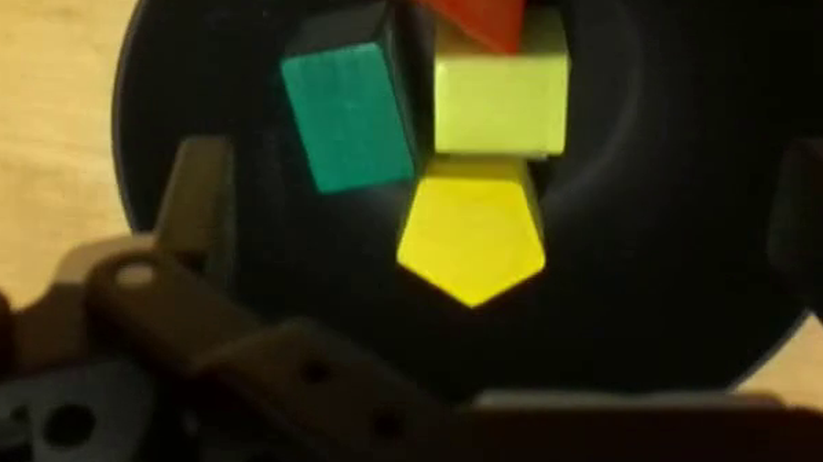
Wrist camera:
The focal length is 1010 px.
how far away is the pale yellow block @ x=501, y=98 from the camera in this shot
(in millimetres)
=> The camera is 258 mm from the pale yellow block @ x=501, y=98.
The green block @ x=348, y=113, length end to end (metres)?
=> Around 0.047 m long.
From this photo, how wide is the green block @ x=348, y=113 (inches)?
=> Looks like 1.2 in.
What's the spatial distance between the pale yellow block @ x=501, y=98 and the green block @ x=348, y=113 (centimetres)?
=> 3.9 cm
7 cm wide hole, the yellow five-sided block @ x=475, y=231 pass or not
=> yes
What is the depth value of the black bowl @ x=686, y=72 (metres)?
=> It's 0.270 m away.
